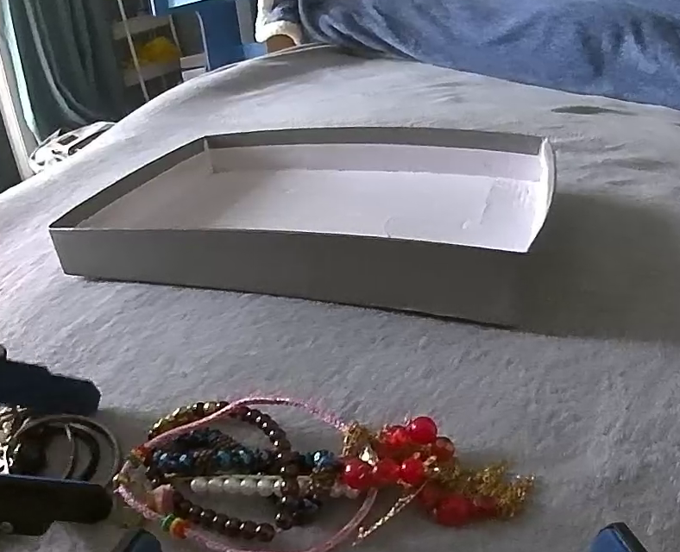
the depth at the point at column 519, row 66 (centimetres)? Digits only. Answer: 90.3
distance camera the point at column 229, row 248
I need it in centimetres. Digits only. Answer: 26.0
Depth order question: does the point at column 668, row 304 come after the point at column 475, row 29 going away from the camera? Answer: No
